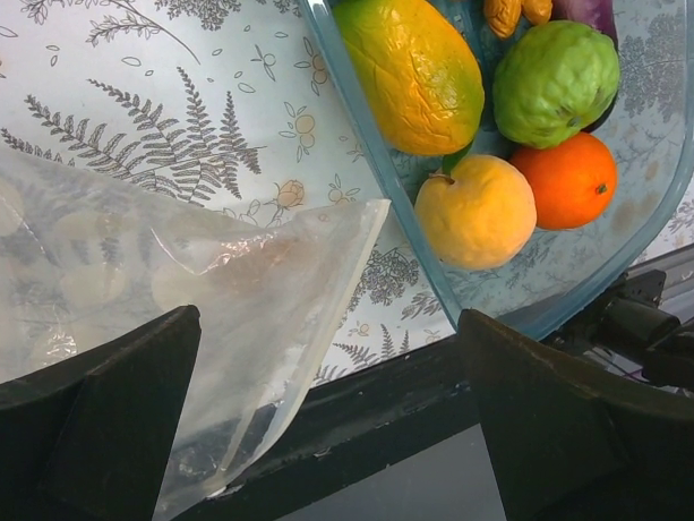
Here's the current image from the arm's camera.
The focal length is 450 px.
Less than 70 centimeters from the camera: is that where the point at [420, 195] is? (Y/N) Y
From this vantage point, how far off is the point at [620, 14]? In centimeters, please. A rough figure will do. I'd estimate 37 centimeters.
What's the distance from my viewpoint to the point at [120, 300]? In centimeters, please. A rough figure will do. 25 centimeters, roughly.
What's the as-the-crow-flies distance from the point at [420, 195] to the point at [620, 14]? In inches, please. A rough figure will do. Roughly 10 inches in a straight line.
